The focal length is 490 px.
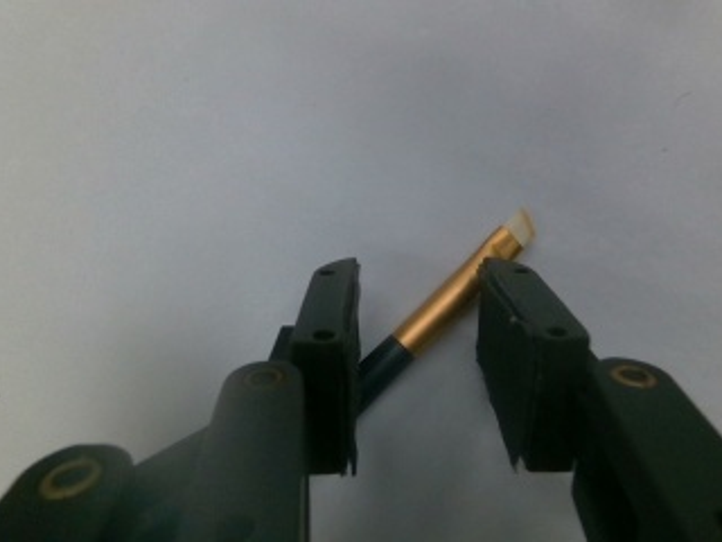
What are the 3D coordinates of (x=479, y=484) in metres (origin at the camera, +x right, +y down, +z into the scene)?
(0.025, 0.045, 0.102)

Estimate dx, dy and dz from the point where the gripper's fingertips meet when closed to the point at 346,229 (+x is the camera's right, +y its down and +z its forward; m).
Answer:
(-0.016, -0.016, 0.004)

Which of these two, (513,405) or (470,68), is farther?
(470,68)

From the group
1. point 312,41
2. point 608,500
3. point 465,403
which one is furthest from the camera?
point 312,41

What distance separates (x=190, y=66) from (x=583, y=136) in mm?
102

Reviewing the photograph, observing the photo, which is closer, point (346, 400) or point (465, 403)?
point (346, 400)

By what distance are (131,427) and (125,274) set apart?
0.035 m

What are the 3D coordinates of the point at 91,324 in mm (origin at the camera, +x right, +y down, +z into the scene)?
(-62, 12, 114)

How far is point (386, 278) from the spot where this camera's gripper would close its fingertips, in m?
0.008

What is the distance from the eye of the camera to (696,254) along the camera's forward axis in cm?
11.1

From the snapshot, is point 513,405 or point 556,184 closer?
point 513,405

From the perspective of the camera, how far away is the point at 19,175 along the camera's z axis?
0.124 meters

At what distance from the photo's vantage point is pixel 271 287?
0.114m

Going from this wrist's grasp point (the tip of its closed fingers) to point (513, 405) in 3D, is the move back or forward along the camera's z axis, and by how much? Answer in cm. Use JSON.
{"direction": "back", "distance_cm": 3.6}

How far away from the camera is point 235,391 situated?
2.51 inches

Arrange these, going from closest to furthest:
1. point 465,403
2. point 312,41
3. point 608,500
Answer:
1. point 608,500
2. point 465,403
3. point 312,41

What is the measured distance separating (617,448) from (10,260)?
0.131m

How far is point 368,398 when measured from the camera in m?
0.105

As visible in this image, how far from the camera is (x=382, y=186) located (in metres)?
0.118

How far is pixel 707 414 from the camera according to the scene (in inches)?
4.03

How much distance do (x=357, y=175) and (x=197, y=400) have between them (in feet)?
0.208

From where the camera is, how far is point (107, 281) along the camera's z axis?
0.382 feet

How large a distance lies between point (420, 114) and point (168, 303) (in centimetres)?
7.6

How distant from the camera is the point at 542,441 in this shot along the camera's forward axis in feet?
0.234

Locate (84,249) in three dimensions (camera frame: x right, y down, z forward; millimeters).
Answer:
(-65, -5, 118)

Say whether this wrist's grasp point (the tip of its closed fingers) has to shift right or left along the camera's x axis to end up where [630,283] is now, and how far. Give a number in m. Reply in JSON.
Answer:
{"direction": "right", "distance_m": 0.049}

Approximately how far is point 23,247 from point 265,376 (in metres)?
0.088
